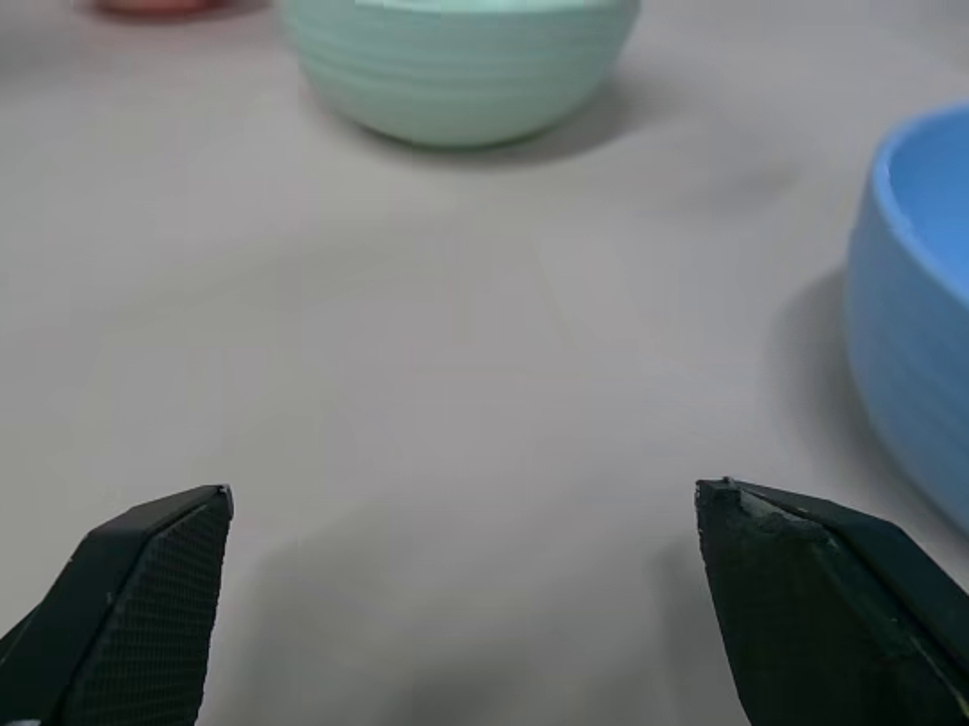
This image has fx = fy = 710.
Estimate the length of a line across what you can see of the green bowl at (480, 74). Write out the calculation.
Physical span ≈ 9.8 cm
Edges: (304, 74), (609, 74)
Apparent span = 609 − 304 = 305 px
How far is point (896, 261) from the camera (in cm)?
11.9
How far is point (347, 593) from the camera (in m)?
0.123
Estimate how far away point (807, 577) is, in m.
0.072
